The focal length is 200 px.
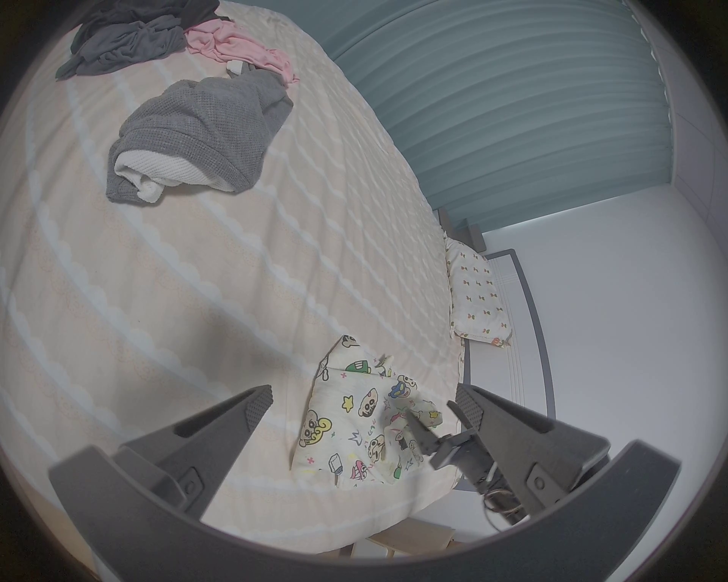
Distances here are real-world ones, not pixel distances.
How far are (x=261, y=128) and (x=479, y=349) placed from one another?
4.151 feet

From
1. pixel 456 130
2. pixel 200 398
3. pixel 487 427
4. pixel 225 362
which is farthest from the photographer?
pixel 456 130

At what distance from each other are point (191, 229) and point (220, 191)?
0.06 metres

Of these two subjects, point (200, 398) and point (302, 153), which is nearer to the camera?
point (200, 398)

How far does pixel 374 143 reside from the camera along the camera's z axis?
0.65 metres

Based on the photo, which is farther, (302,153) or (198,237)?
(302,153)

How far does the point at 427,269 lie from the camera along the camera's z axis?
29.37 inches

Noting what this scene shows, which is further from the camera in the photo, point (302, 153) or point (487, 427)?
point (302, 153)

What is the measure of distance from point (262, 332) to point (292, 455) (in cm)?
15.5

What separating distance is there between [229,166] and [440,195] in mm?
1572

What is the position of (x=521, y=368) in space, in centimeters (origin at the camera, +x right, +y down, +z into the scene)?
(81.0, 39.2, 79.3)

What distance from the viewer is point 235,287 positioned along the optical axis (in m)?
0.19

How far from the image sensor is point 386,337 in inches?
15.99

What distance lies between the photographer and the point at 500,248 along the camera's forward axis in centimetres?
132.2

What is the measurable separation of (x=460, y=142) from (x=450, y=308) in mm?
1094

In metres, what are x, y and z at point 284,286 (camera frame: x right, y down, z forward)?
(-0.098, -0.007, 0.238)

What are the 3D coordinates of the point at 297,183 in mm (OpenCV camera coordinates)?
(-107, -177, 290)

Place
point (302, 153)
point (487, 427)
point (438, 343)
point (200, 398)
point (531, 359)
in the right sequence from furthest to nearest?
point (531, 359), point (438, 343), point (302, 153), point (200, 398), point (487, 427)

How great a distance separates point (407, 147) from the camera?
3.743 feet

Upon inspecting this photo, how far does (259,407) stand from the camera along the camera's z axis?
8.3 cm

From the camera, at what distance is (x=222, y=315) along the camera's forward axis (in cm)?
17.2

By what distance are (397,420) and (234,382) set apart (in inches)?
10.99

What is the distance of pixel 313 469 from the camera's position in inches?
6.83
